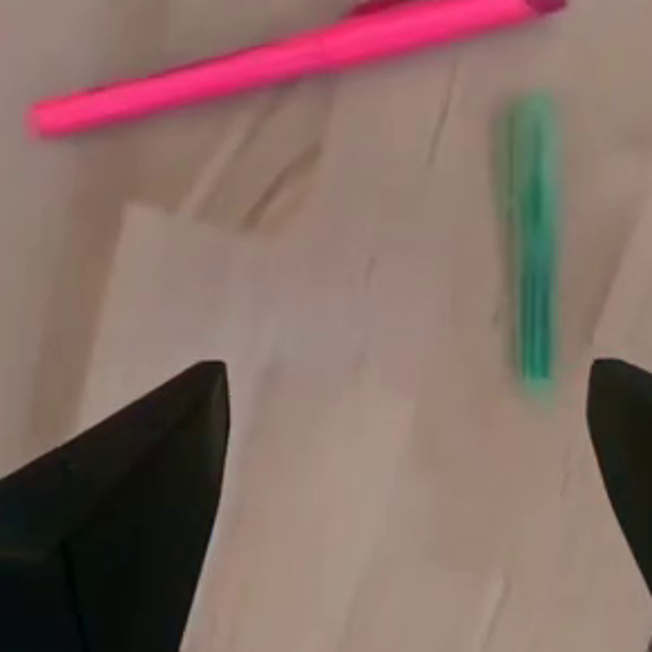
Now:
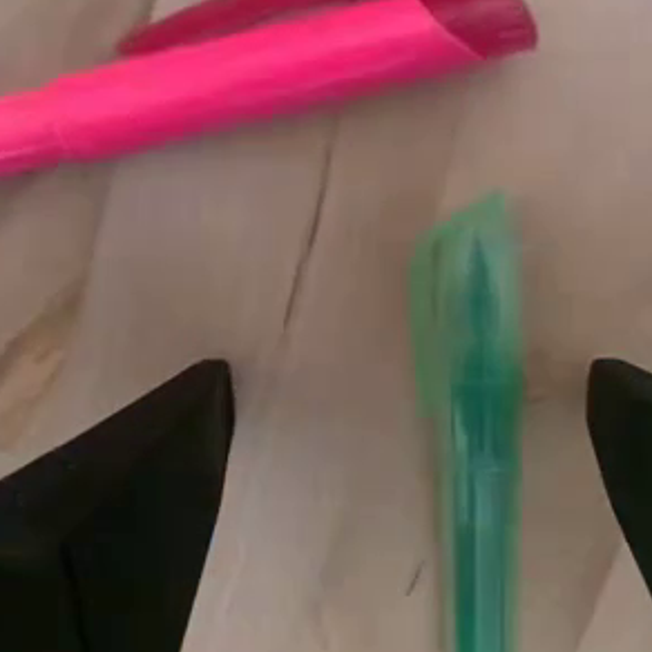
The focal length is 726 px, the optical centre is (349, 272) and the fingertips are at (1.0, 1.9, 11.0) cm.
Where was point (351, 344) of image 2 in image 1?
[463, 172]
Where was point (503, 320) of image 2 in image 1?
[547, 156]
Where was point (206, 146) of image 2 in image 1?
[390, 63]
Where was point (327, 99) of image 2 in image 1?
[461, 36]
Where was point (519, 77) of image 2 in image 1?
[556, 23]
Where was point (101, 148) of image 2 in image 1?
[337, 65]
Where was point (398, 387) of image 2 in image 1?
[488, 195]
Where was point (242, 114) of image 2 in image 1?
[418, 45]
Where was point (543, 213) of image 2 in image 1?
[568, 97]
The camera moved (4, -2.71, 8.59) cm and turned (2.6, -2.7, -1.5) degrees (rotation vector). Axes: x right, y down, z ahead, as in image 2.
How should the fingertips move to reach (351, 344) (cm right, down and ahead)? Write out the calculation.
Match in image 1: (463, 172)
Lens distortion: small
Without the rotation = (463, 172) rotated by (-2.6, 2.7, 1.5) degrees = (500, 208)
Disparity in x = 500 - 351 = 149 px
Pixels from centre = 500 - 349 = 151 px
Depth = (focal length * move right - pixels from centre * move ahead) / disparity = (726 * 4 - 151 * 8.59) / 149 = (2904 - 1297.09) / 149 = 1606.91 / 149 = 10.8 cm
Right of the camera = (x - centre x) * depth / focal length = (351 - 349) * 10.8 / 726 = 0.0 cm
Down from the camera = (y - centre y) * depth / focal length = (344 - 272) * 10.8 / 726 = 1.1 cm
From the fingertips = (right, down, depth) - fingertips = (0.0, 1.1, 10.8) - (1.0, 1.9, 11.0) = (-1.0, -0.8, -0.2) cm
Between the fingers? yes
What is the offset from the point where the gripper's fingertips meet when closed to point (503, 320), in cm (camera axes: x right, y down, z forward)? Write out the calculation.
Match in image 1: (547, 156)
Lens distortion: small
Without the rotation = (547, 156) rotated by (-2.6, 2.7, 1.5) degrees = (586, 194)
Disparity in y = 194 - 320 = -126 px
Pixels from centre = 194 - 272 = -78 px
Depth = (focal length * move down - pixels from centre * move ahead) / disparity = (726 * (-2.71) - (-78) * 8.59) / (-126) = (-1967.46 - (-670.02)) / (-126) = -1297.44 / (-126) = 10.3 cm
Right of the camera = (x - centre x) * depth / focal length = (503 - 349) * 10.3 / 726 = 2.2 cm
Down from the camera = (y - centre y) * depth / focal length = (320 - 272) * 10.3 / 726 = 0.7 cm
From the fingertips = (right, down, depth) - fingertips = (2.2, 0.7, 10.3) - (1.0, 1.9, 11.0) = (1.2, -1.2, -0.7) cm
Between the fingers? maybe
